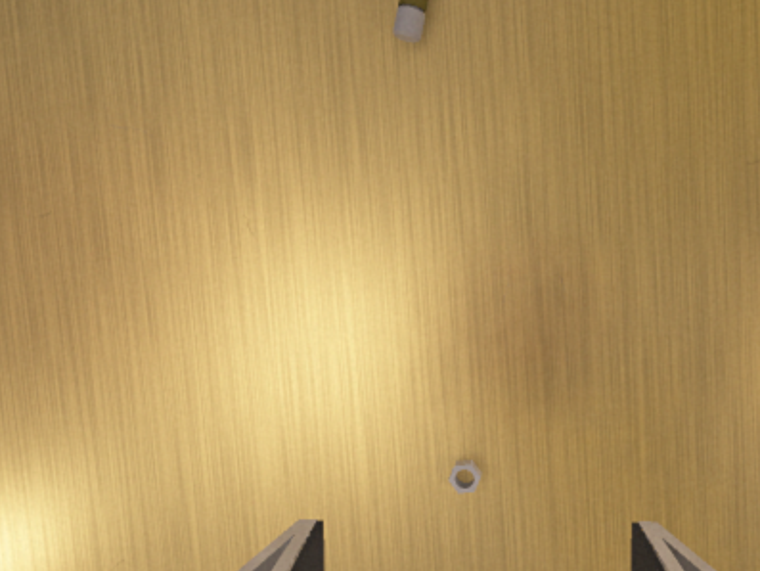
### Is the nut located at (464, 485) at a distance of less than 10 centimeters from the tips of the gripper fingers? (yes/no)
yes

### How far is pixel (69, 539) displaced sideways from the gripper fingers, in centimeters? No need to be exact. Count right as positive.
-15

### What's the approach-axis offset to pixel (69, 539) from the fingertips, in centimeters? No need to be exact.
9

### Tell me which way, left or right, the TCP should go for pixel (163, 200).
left

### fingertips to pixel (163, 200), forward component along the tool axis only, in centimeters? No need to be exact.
8

